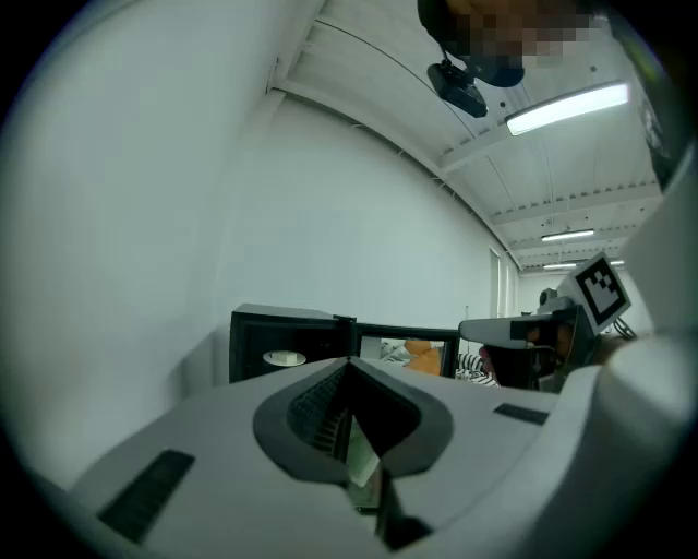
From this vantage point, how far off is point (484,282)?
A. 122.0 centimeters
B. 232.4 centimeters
B

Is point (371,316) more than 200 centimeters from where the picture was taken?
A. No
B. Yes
A

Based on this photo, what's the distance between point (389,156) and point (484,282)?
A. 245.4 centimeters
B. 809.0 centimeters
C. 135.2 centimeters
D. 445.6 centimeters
A

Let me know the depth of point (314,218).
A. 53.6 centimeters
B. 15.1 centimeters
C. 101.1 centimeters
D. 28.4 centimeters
C

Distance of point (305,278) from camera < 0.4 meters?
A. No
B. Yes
A

